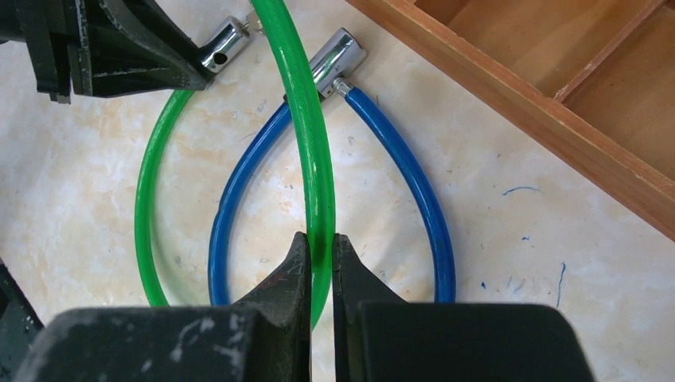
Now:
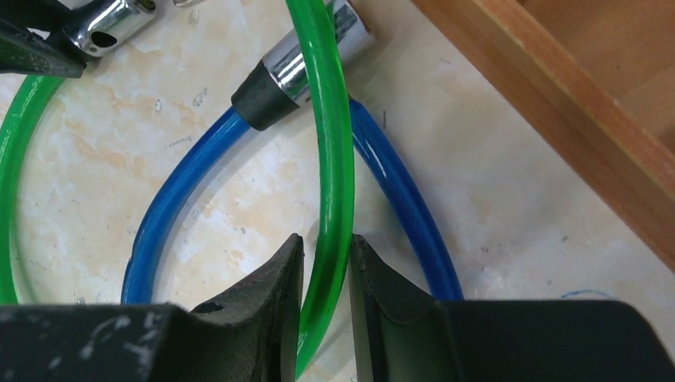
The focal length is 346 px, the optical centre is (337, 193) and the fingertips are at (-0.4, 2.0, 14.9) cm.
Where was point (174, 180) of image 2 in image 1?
[243, 162]
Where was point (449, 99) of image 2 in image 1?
[415, 82]
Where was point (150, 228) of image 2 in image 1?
[227, 198]
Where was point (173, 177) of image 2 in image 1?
[242, 160]
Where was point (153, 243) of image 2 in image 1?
[229, 208]
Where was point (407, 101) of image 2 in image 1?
[390, 87]
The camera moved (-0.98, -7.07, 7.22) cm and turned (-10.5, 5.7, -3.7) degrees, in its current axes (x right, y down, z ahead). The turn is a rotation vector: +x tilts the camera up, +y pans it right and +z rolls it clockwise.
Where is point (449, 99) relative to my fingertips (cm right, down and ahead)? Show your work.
In image 1: (415, 82)
Lens distortion: small
Corrected for the turn = (415, 82) rotated by (10.5, -5.7, 3.7) degrees = (394, 14)
Parallax in y = 14 - 99 = -85 px
Pixels from centre = 14 - 193 = -179 px
Depth = (focal length · move down - pixels from centre · move ahead) / parallax = (346 · (-7.07) - (-179) · 7.22) / (-85) = (-2446.22 - (-1292.38)) / (-85) = -1153.84 / (-85) = 13.6 cm
Right of the camera = (x - centre x) · depth / focal length = (449 - 337) · 13.6 / 346 = 4.4 cm
Down from the camera = (y - centre y) · depth / focal length = (99 - 193) · 13.6 / 346 = -3.7 cm
From the fingertips = (right, down, depth) - fingertips = (4.4, -3.7, 13.6) - (-0.4, 2.0, 14.9) = (4.8, -5.7, -1.3) cm
Would closing now pinch that exact spot? no
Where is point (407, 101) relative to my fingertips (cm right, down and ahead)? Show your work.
In image 1: (390, 87)
Lens distortion: small
Corrected for the turn = (390, 87) rotated by (10.5, -5.7, 3.7) degrees = (367, 17)
Parallax in y = 17 - 101 = -84 px
Pixels from centre = 17 - 193 = -176 px
Depth = (focal length · move down - pixels from centre · move ahead) / parallax = (346 · (-7.07) - (-176) · 7.22) / (-84) = (-2446.22 - (-1270.72)) / (-84) = -1175.5 / (-84) = 14.0 cm
Right of the camera = (x - centre x) · depth / focal length = (407 - 337) · 14.0 / 346 = 2.8 cm
Down from the camera = (y - centre y) · depth / focal length = (101 - 193) · 14.0 / 346 = -3.7 cm
From the fingertips = (right, down, depth) - fingertips = (2.8, -3.7, 14.0) - (-0.4, 2.0, 14.9) = (3.2, -5.7, -0.9) cm
Would closing now pinch that exact spot? no
